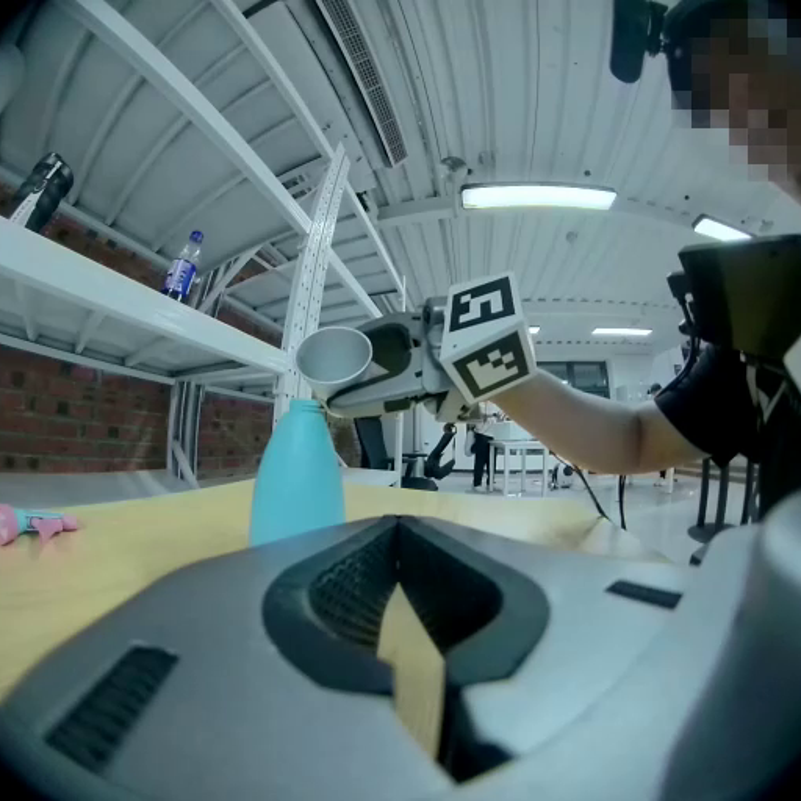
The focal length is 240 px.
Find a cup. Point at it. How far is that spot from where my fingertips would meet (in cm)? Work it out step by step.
Where the fingertips would meet: pixel (420, 508), depth: about 11.0 cm
Cup: pixel (335, 355), depth: about 24.1 cm
Forward = object depth - fingertip depth = 24.1 - 11.0 = 13.1 cm
Right of the fingertips: about -8.1 cm
Down from the fingertips: about -10.0 cm
Total distance = sqrt(forward^2 + right^2 + down^2) = sqrt(13.1^2 + (-8.1)^2 + (-10.0)^2) = 18.4 cm
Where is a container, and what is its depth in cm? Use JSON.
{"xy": [296, 471], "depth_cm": 16.0}
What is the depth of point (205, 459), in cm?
82.6
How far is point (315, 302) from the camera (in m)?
0.63
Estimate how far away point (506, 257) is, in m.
2.38
